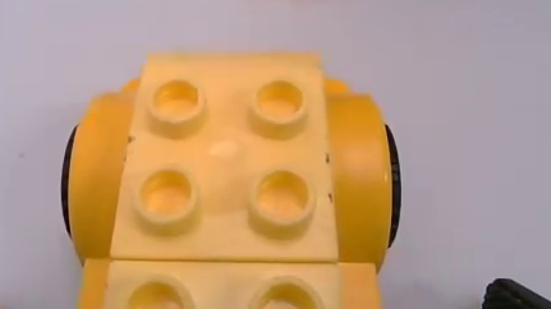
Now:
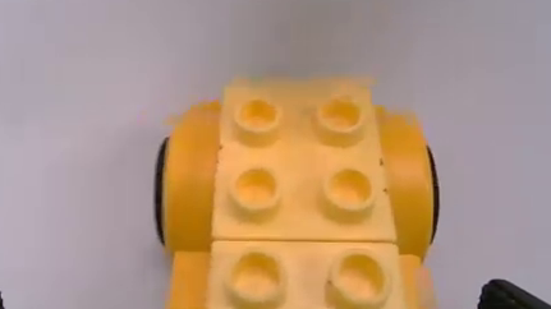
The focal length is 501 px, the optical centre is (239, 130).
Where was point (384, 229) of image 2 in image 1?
[323, 246]
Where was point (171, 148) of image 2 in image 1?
[79, 138]
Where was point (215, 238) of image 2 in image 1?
[113, 257]
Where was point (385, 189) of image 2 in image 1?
[329, 194]
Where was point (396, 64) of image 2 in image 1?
[361, 31]
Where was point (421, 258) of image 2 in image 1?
[377, 266]
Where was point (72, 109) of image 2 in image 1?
out of view
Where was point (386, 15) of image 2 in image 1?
out of view
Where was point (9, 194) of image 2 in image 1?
out of view
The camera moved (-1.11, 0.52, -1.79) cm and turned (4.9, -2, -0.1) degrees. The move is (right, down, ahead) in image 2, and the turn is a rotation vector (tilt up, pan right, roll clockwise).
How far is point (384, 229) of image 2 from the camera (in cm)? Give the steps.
Same point in image 1: (323, 246)
Lens distortion: small
Without the rotation = (323, 246) rotated by (-4.9, 2, 0.1) degrees = (343, 293)
Shift in y = 293 - 229 = 64 px
Pixels from centre = 293 - 130 = 163 px
Depth = (focal length * move down - pixels from centre * move ahead) / shift = (501 * 0.52 - 163 * (-1.79)) / 64 = (260.52 - (-291.77)) / 64 = 552.29 / 64 = 8.6 cm
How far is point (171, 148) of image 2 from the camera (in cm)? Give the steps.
Same point in image 1: (79, 138)
Lens distortion: small
Without the rotation = (79, 138) rotated by (-4.9, 2, 0.1) degrees = (97, 180)
Shift in x = 97 - 171 = -74 px
Pixels from centre = 97 - 239 = -142 px
Depth = (focal length * move right - pixels from centre * move ahead) / shift = (501 * (-1.11) - (-142) * (-1.79)) / (-74) = (-556.11 - 254.18) / (-74) = -810.29 / (-74) = 10.9 cm
